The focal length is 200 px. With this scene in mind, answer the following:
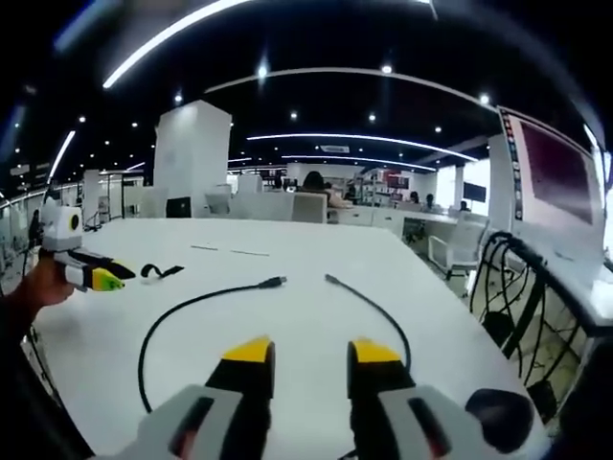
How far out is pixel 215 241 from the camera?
2.136 feet

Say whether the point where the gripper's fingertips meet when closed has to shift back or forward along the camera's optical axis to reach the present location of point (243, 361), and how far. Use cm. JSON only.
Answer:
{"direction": "back", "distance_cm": 4.3}

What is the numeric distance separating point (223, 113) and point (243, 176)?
163.3 centimetres

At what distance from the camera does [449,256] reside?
154.9cm

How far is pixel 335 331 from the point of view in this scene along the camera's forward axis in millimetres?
250

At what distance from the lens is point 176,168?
8.415 ft

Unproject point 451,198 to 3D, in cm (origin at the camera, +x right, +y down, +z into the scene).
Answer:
(387.2, -119.3, 438.4)

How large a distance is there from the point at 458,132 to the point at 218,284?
5.220 meters

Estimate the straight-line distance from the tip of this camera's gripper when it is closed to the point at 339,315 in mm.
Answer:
173

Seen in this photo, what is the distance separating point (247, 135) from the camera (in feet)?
16.205

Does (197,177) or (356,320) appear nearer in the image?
(356,320)

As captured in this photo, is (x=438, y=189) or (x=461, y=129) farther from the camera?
(x=438, y=189)

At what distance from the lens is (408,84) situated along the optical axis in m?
2.107

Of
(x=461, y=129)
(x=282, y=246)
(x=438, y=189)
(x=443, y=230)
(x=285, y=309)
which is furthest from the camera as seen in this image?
(x=438, y=189)

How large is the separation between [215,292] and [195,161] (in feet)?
10.104

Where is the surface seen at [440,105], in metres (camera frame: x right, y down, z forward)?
(2.328, -2.432, 2.381)

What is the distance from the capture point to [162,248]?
551mm

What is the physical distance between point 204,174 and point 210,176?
140 mm

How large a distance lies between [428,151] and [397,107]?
93.12 inches

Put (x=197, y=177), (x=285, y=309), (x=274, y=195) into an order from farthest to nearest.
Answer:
(x=197, y=177)
(x=274, y=195)
(x=285, y=309)

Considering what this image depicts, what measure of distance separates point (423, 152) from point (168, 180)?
20.020ft

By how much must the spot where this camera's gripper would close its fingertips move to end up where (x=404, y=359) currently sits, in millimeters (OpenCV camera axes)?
(102, 83, 62)

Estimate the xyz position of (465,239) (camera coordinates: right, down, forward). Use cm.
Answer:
(149.5, -3.5, 150.9)

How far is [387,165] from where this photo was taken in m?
4.858

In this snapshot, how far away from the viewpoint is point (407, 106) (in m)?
2.817

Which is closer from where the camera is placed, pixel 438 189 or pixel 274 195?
pixel 274 195

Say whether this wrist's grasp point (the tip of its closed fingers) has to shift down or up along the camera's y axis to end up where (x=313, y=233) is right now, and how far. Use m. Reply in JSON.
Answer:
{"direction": "up", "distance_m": 0.094}
